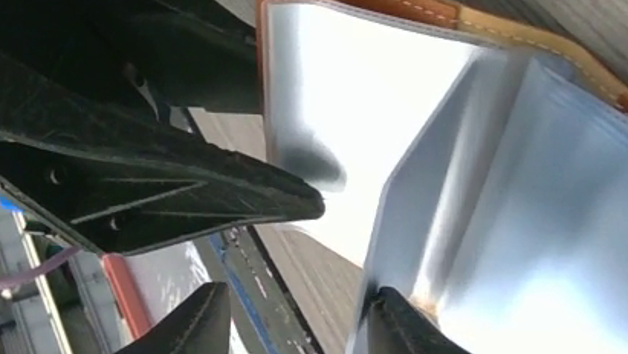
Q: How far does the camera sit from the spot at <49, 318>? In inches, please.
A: 161.9 in
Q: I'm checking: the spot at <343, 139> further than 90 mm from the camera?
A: Yes
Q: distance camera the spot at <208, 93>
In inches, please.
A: 9.1 in
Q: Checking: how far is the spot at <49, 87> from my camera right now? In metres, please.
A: 0.172 m
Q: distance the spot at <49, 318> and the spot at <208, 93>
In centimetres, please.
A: 431.3 cm
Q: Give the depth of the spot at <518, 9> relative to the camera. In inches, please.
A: 6.2 in
